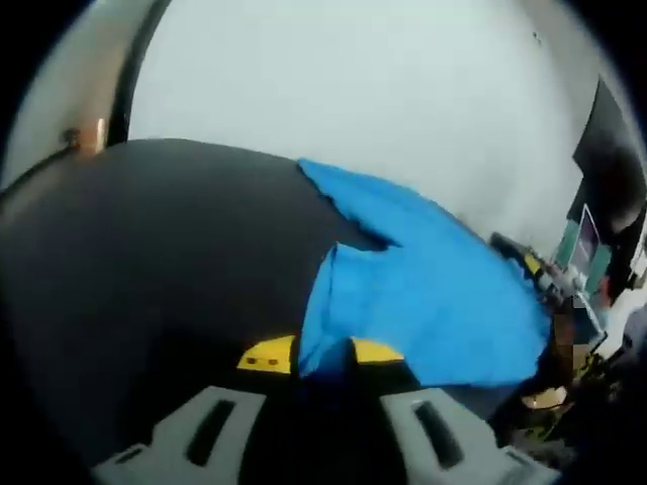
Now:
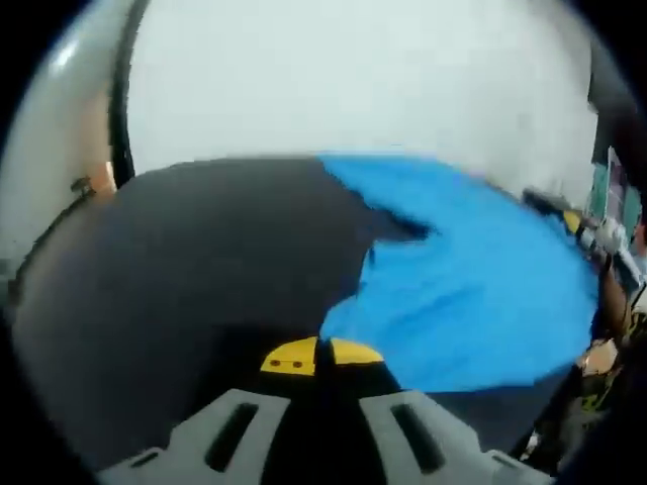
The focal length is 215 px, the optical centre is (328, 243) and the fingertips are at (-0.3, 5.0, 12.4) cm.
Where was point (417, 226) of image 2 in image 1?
[381, 238]
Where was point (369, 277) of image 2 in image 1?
[332, 278]
